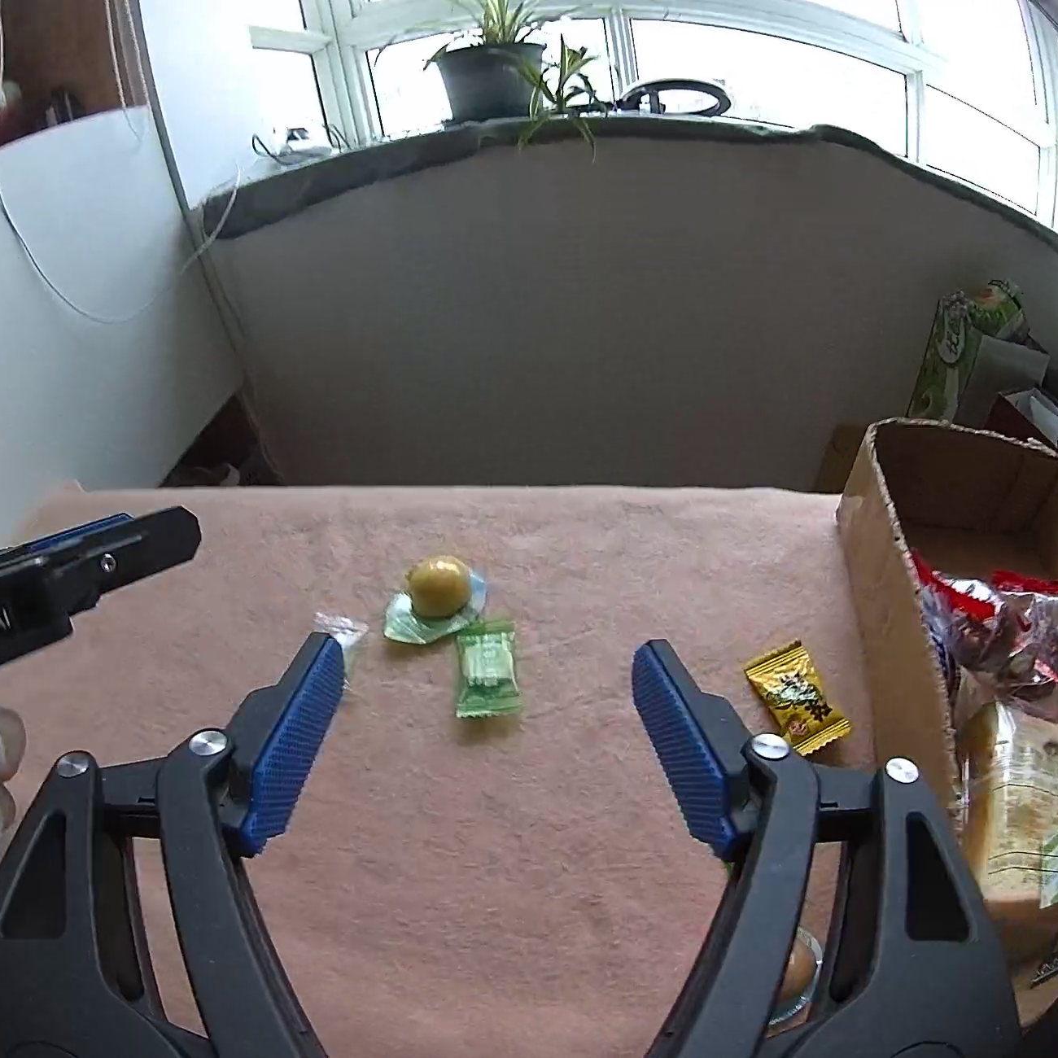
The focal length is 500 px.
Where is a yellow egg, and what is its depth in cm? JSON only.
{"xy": [437, 582], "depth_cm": 21.4}
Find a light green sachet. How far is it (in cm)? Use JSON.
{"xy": [487, 644], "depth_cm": 20.2}
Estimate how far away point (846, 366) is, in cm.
56.5
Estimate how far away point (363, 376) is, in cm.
71.5
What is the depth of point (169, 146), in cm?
47.0
